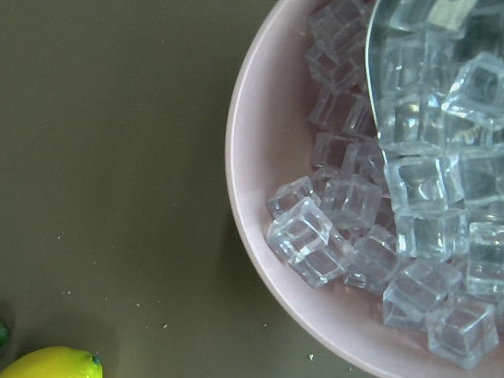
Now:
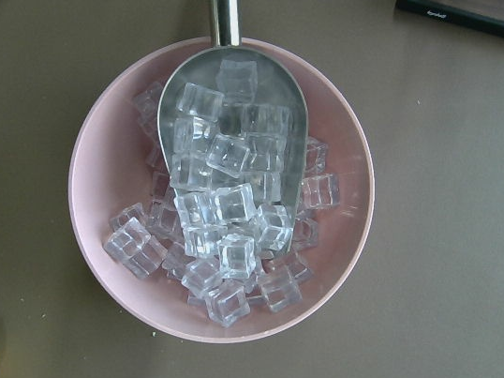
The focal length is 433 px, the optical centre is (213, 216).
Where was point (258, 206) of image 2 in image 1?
out of view
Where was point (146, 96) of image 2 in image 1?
[328, 13]
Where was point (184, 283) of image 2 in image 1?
[387, 296]
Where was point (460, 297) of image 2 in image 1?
out of view
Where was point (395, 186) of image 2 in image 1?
out of view
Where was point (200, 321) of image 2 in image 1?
[413, 354]
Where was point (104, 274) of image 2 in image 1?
[276, 282]
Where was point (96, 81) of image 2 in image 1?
[231, 14]
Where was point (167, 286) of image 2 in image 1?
[347, 297]
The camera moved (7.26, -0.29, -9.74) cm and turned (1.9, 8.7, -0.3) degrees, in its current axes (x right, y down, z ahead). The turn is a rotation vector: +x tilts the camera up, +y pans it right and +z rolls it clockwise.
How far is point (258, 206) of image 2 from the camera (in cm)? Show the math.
In image 1: out of view, so can't triangulate
Estimated depth ≈ 29.1 cm
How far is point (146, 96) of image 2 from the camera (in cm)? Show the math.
In image 1: (328, 13)
Lens distortion: small
Corrected for the turn = (328, 13) rotated by (-1.9, -8.7, 0.3) degrees = (260, 36)
Disparity in x = 260 - 146 = 114 px
Pixels from centre = 260 - 213 = 47 px
Depth = (focal length * move right - pixels from centre * move ahead) / disparity = (433 * 7.26 - 47 * (-9.74)) / 114 = (3143.58 - (-457.78)) / 114 = 3601.36 / 114 = 31.6 cm
